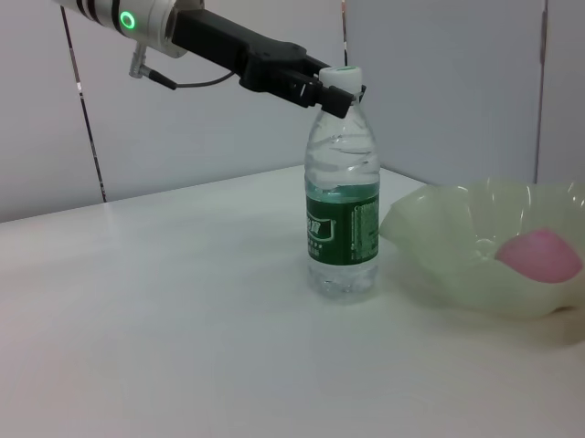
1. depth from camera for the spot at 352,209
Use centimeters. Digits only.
42.8
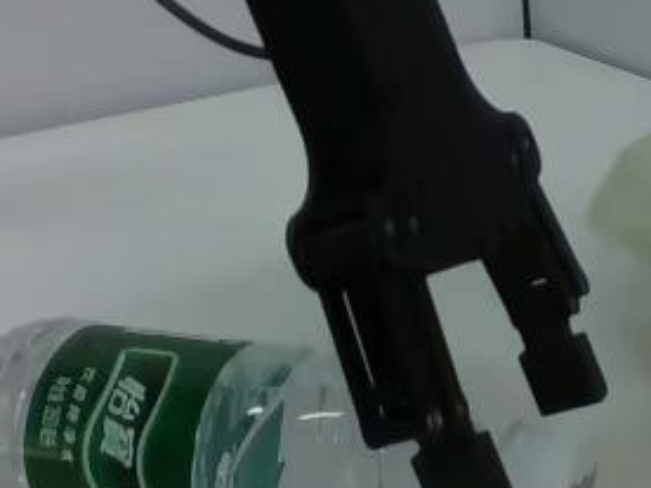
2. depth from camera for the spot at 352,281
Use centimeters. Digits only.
30.9
